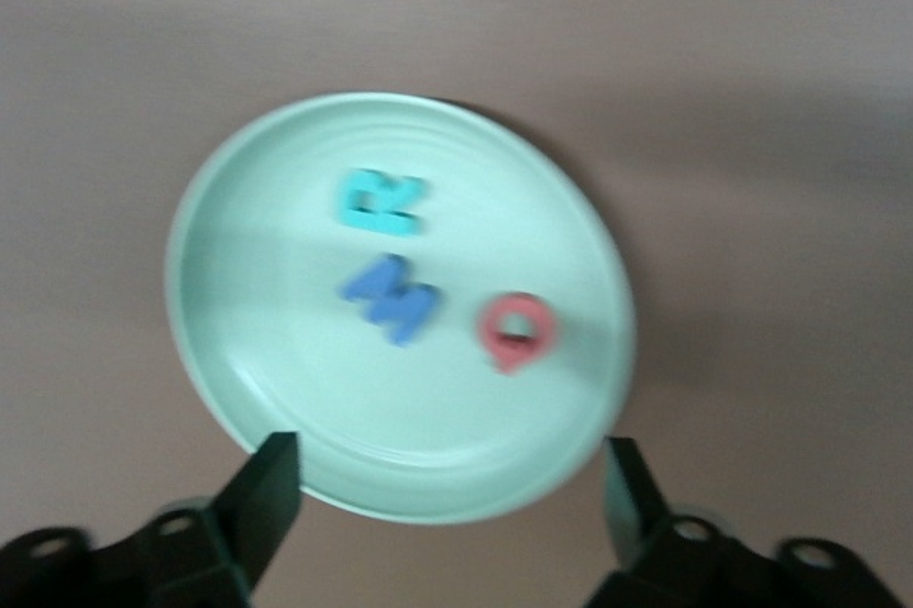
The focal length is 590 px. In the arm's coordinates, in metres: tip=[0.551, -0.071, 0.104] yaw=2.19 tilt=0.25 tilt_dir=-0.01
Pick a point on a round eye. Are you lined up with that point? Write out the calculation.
Round eye: at (516, 329)
Where the gripper would land: (499, 326)
Offset right in the image ≈ 0.007 m
Offset up in the image ≈ -0.002 m
Image right, in the arm's axes = (cos(yaw), sin(yaw)) = (cos(2.19), sin(2.19)) = (-0.580, 0.814)
Image up, in the arm's axes = (-sin(yaw), cos(yaw)) = (-0.814, -0.580)
Move = offset right * image right + offset up * image up = 0.007 * (-0.580, 0.814) + (-0.002) * (-0.814, -0.580) = (-0.002, 0.007) m
Target = tip + move = (0.551, -0.071) + (-0.002, 0.007) = (0.549, -0.064) m
Distance to move = sqrt((-0.002)^2 + 0.007^2) = 0.007 m
Lined up (within 0.02 m)? 0.007 < 0.02, so yes
